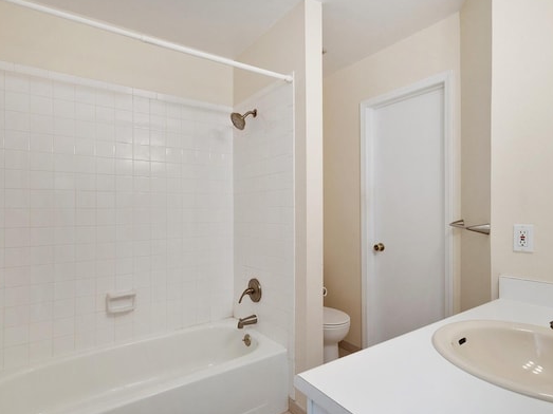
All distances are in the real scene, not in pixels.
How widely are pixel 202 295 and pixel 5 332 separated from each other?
112 cm

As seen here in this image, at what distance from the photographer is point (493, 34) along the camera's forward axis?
56.4 inches

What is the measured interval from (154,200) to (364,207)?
60.8 inches

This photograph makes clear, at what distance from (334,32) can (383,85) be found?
0.52 m

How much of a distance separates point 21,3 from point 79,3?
79 cm

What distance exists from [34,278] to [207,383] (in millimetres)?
1157

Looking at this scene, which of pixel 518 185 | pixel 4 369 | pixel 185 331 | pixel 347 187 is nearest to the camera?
pixel 518 185

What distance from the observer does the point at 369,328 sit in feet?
7.97

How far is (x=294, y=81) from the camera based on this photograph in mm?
1860

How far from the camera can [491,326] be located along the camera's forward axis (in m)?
1.02

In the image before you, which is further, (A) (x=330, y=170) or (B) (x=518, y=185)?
(A) (x=330, y=170)

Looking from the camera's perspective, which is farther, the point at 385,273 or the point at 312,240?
the point at 385,273

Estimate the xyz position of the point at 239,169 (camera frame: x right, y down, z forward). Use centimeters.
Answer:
(-29, -29, 242)

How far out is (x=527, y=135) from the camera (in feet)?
4.31

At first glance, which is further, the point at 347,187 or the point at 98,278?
the point at 347,187

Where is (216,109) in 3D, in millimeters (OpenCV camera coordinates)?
(-468, -757, 2450)

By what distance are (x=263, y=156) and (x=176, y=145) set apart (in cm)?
66

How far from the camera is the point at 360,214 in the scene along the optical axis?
2.49 meters

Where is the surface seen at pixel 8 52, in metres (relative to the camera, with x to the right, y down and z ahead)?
(-1.49, -0.86, 1.76)

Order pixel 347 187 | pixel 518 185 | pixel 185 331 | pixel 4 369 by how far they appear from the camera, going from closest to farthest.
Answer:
pixel 518 185 → pixel 4 369 → pixel 185 331 → pixel 347 187

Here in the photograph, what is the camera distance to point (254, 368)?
174 cm

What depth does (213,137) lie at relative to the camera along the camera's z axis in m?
2.42

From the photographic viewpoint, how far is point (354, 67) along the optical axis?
2558 millimetres
